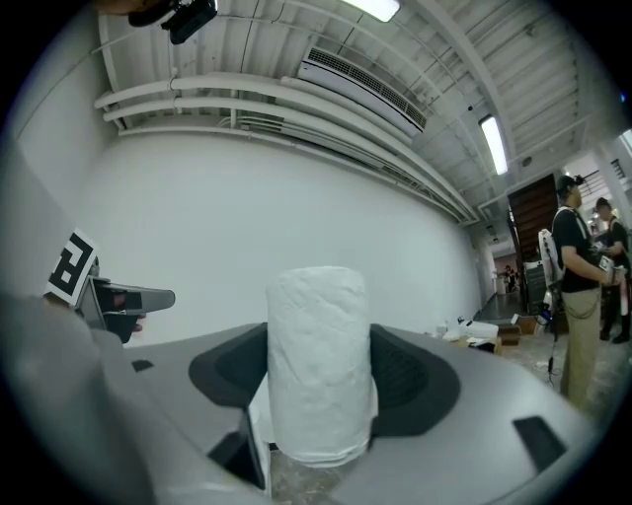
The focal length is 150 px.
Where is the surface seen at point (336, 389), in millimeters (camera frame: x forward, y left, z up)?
(63, -10, -74)

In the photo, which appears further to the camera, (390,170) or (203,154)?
(390,170)

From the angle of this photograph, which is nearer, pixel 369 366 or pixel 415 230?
pixel 369 366

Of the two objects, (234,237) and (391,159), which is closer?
(234,237)

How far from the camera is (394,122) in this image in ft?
3.397

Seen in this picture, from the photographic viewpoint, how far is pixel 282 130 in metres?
1.128

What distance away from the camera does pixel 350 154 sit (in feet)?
4.696

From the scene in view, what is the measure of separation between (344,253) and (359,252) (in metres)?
0.166

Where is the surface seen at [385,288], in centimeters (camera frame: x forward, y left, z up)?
(128.6, -62.6, -33.1)

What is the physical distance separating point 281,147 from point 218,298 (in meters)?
1.396

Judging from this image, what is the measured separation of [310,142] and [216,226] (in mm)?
1229

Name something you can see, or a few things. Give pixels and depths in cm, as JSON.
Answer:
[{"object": "full white new roll", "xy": [318, 364], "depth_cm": 6.8}]

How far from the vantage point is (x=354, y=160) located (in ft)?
4.938

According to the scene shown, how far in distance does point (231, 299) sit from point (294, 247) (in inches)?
21.28

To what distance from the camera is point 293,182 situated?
1189mm

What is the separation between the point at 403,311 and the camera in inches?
51.83

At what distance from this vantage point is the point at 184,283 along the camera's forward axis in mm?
712

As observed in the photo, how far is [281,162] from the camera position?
3.932ft
